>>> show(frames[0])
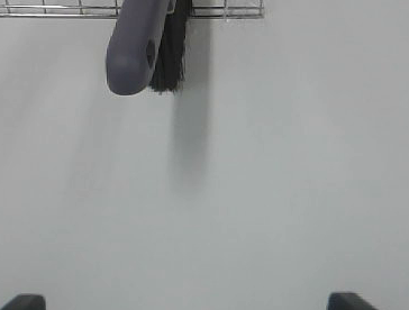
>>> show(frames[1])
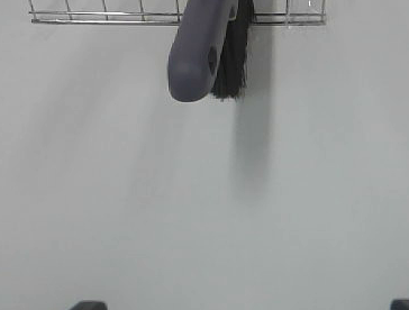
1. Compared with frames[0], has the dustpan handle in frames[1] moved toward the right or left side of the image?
Right
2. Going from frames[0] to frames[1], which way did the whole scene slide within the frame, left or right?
Right
